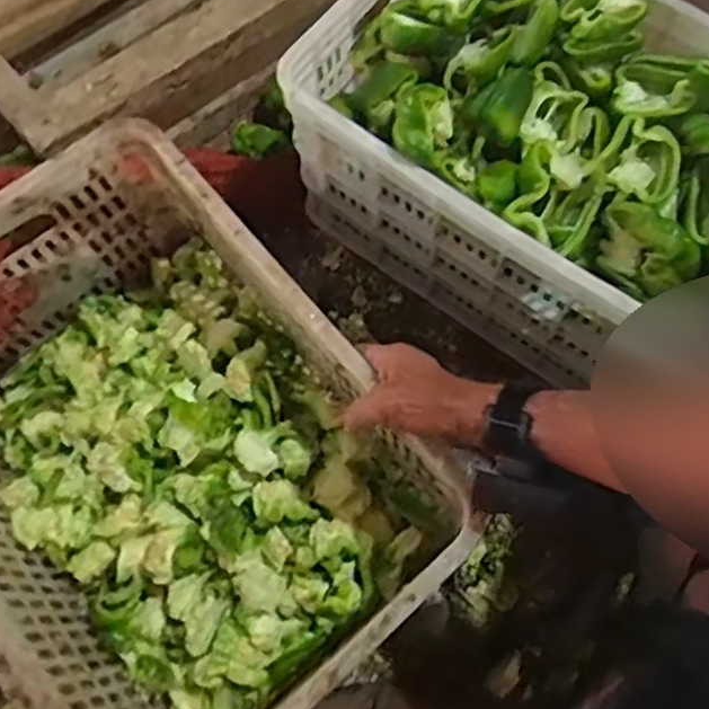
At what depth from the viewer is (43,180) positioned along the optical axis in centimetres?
70.8

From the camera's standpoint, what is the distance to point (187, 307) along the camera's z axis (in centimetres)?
83.7

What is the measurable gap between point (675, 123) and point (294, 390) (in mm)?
482

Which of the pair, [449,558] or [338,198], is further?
[338,198]

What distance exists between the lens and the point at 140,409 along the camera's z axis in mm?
744

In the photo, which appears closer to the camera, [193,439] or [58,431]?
[193,439]

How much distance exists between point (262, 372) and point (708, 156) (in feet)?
1.645

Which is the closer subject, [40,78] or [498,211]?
[498,211]

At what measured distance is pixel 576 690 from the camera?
2.546 feet

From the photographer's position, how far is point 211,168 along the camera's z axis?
95.3 centimetres

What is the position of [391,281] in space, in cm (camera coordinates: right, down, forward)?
(4.9, -9.5, 95.2)

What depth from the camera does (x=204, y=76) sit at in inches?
36.61

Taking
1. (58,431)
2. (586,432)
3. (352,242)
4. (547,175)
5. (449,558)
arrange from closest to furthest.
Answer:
(586,432) < (449,558) < (547,175) < (58,431) < (352,242)

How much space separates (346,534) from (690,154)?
20.44 inches

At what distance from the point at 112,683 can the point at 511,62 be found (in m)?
0.707

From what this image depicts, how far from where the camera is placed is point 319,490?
0.731 meters

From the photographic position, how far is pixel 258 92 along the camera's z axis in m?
0.996

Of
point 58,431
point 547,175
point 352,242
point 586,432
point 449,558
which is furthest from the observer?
point 352,242

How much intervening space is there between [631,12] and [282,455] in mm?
571

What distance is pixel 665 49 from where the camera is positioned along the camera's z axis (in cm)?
77.5

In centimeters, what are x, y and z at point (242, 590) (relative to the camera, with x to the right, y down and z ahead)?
(-10.2, 21.6, 71.2)

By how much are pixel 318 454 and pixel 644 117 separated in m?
0.475

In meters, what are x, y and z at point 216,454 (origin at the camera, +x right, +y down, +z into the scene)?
(-0.131, 0.095, 0.731)
